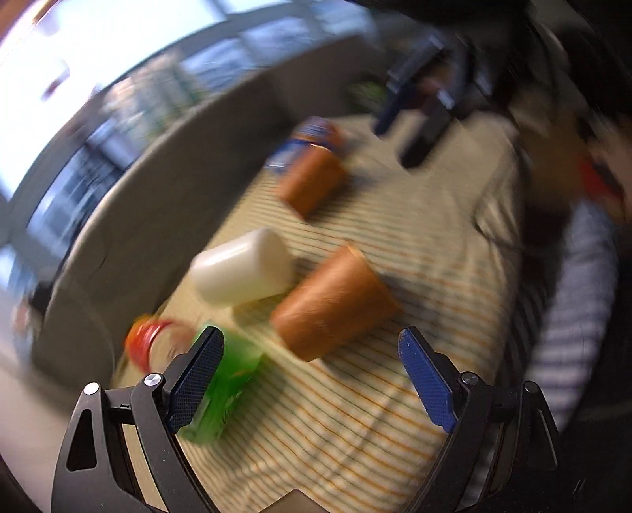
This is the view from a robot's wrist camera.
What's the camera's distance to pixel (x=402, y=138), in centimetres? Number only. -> 32.4
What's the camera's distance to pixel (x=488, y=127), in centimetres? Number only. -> 26.0
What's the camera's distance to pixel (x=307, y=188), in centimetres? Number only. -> 28.7
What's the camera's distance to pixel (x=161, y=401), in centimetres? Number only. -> 6.1
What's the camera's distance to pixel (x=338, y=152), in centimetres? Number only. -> 37.9
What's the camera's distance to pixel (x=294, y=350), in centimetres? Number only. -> 17.6
